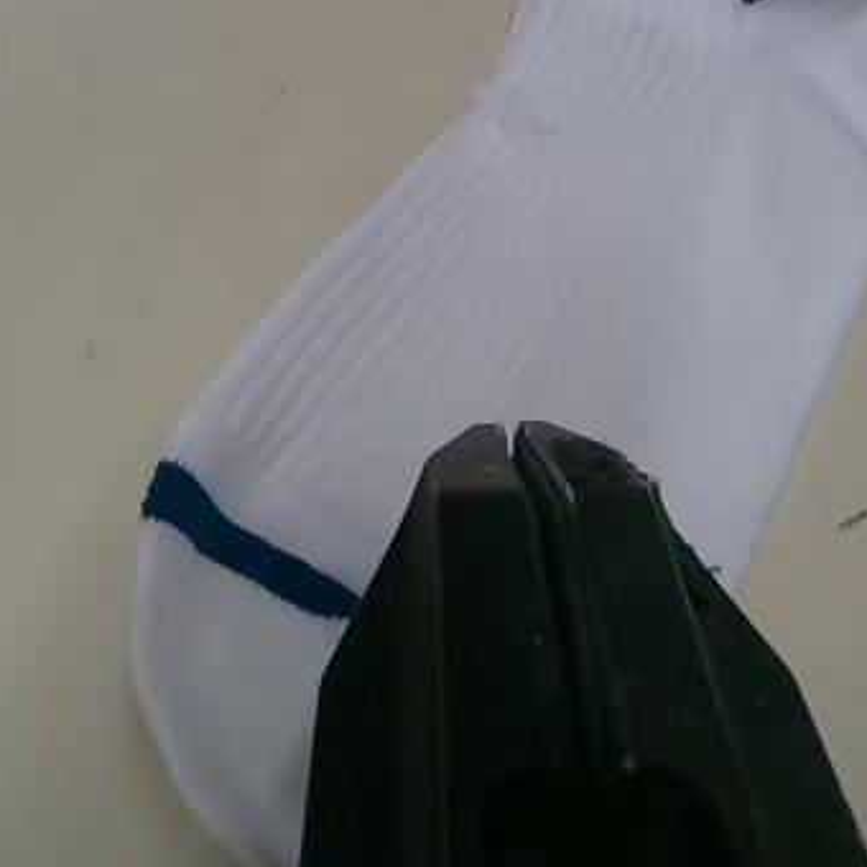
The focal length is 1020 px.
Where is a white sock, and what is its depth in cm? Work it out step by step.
Pixel: (631, 256)
Opposite edges: (340, 237), (758, 529)
Size in pixels = sqrt((758 - 340)^2 + (529 - 237)^2) = 510 px
Actual size ≈ 8.0 cm
Depth = focal length * actual size / size in pixels = 1020 * 8.0 / 510 = 16.0 cm
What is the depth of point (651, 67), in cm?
19.8
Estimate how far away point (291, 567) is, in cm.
12.4
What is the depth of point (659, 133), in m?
0.188
